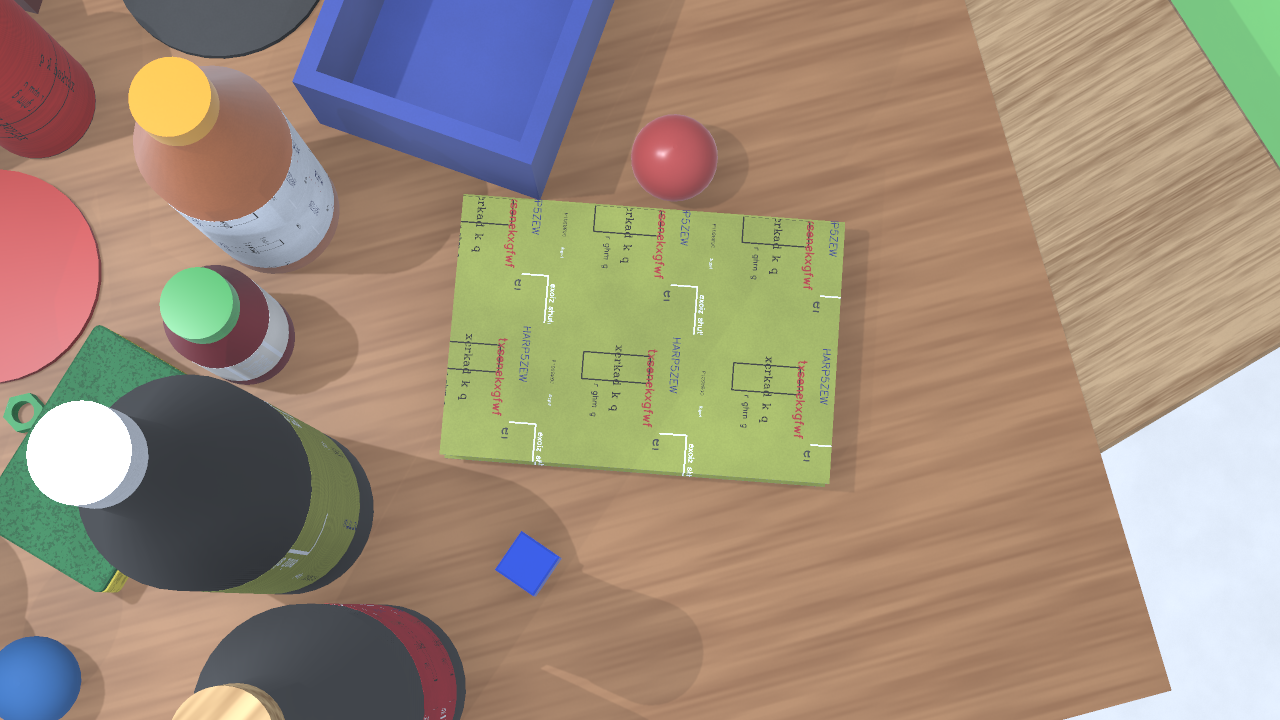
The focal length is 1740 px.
Input: Distance from the ball near x=37, y=679 to the block near x=528, y=564? Round it.
Output: 8 inches
Input: Depth reading at the block near x=528, y=564? Round it.
Output: 30 inches
Input: Of the nut near x=15, y=408 and the surface at x=1279, y=578, which sits deeper in the scene?
Output: the surface at x=1279, y=578
Input: Report the depth value at the book near x=644, y=340. Round it.
Output: 31 inches
Input: Could you tell me how far apart the book near x=644, y=340 and the nut near x=15, y=408 really are? Round it.
Output: 11 inches
Input: Can you tell how far the ball near x=37, y=679 is from the camera? Round it.
Output: 29 inches
Input: Report the depth value at the surface at x=238, y=345. Round it.
Output: 29 inches
